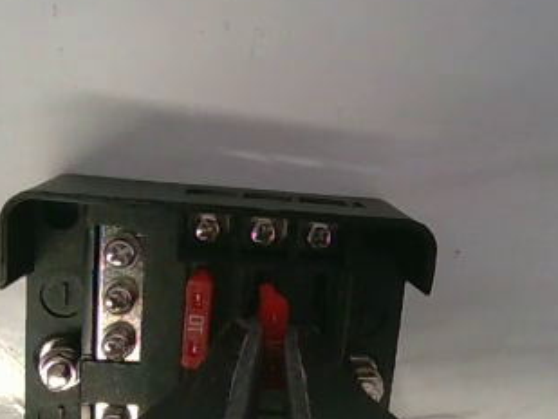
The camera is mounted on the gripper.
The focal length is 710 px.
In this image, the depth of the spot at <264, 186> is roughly 175 mm.
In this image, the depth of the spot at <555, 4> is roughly 173 mm.
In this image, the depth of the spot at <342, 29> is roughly 171 mm.
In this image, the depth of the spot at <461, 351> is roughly 186 mm.
